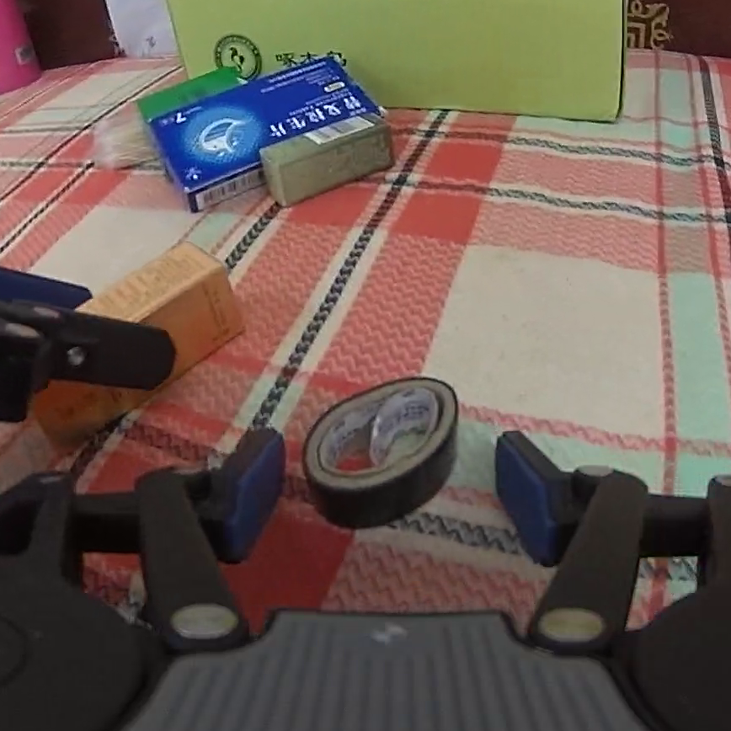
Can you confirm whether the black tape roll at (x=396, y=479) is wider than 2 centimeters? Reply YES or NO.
YES
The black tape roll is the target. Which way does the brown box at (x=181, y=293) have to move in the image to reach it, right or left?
right
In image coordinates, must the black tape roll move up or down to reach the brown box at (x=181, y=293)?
up
